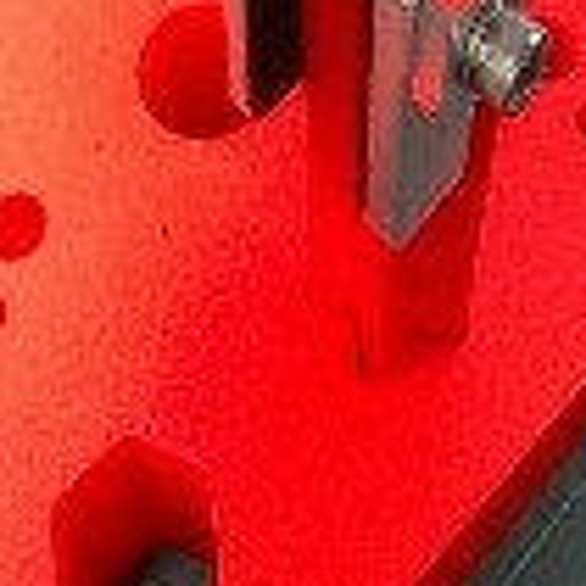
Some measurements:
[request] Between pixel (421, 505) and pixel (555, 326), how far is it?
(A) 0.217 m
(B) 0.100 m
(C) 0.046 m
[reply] C
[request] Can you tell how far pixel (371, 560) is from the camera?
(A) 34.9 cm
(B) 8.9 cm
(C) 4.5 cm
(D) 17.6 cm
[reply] D
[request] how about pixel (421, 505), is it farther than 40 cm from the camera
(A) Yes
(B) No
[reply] B
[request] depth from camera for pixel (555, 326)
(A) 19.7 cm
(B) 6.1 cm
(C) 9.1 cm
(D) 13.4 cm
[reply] A
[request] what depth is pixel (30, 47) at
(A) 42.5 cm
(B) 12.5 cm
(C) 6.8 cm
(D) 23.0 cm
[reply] D
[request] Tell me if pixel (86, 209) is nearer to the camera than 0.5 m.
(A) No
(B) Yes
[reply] B
